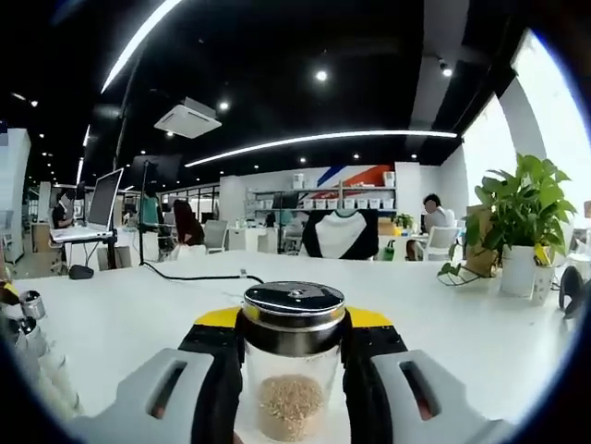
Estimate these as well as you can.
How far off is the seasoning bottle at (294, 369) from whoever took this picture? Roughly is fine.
About 8 centimeters from the camera.
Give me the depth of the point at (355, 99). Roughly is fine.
263 centimeters or so.
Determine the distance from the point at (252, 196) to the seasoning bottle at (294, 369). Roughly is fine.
That's roughly 580 centimeters.
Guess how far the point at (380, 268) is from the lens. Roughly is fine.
It's about 69 centimeters away.
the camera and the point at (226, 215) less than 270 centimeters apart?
No
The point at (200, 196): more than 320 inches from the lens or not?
No
